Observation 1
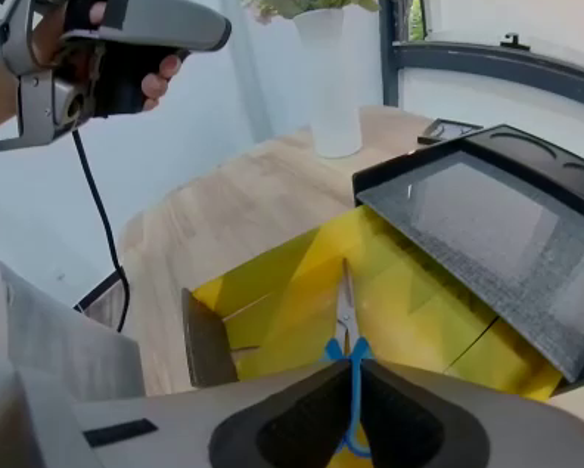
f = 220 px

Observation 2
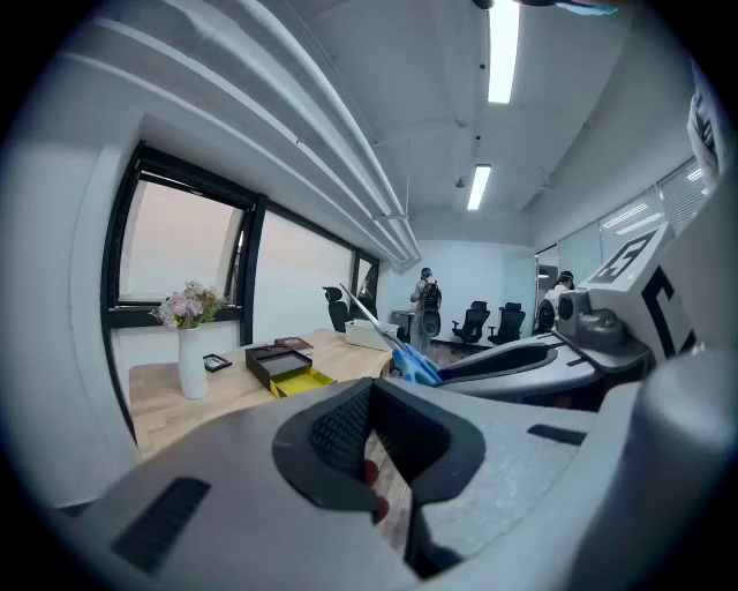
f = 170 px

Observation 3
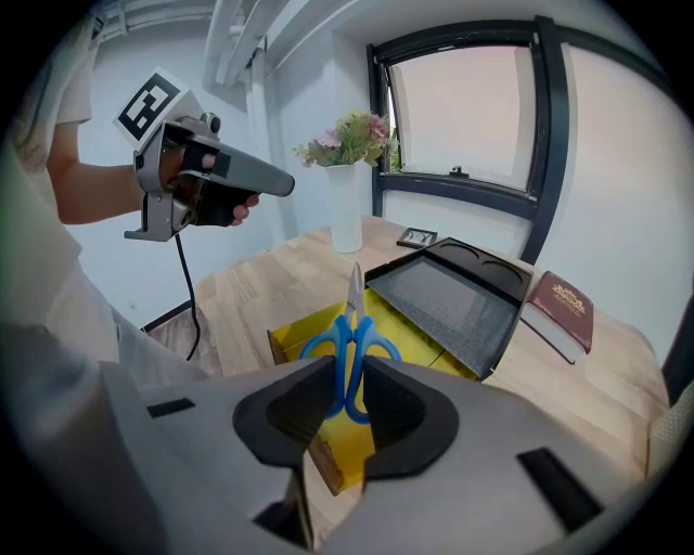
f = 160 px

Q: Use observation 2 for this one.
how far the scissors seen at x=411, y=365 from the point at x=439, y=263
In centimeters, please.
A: 423.2 centimeters.
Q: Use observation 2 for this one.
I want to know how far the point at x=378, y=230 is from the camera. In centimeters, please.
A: 240.8 centimeters.
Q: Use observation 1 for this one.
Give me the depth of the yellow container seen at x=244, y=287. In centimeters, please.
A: 19.5 centimeters.
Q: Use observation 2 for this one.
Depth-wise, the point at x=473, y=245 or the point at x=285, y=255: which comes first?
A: The point at x=285, y=255.
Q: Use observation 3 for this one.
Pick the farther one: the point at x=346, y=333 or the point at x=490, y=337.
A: The point at x=490, y=337.
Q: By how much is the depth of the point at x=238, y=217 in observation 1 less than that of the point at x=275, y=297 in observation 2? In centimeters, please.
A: 110.6 centimeters.
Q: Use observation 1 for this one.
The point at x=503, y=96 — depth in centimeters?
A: 47.4 centimeters.
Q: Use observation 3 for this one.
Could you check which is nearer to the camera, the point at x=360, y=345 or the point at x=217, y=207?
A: The point at x=360, y=345.
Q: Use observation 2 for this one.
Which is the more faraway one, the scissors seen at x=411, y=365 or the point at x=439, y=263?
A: The point at x=439, y=263.
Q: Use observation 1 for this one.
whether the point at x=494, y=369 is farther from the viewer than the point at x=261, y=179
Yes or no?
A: No.
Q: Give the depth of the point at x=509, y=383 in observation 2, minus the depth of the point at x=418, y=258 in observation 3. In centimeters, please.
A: -22.8 centimeters.
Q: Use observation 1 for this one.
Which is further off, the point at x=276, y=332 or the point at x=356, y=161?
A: The point at x=356, y=161.
